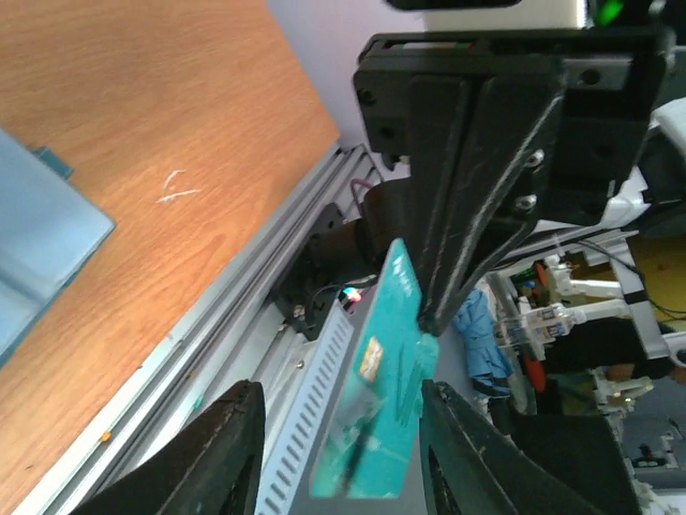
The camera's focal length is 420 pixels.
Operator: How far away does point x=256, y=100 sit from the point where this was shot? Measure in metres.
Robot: 0.486 m or so.
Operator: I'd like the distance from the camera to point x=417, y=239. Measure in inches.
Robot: Point x=417, y=239 sits about 4.9 in away.
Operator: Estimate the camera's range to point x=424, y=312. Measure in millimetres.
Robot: It's roughly 120 mm from the lens.
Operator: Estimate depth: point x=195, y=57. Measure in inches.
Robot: I'd estimate 16.3 in.
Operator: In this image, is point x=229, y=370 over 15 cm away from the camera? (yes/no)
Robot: Yes.
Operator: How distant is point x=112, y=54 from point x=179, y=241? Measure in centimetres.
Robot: Close to 15.8 cm.
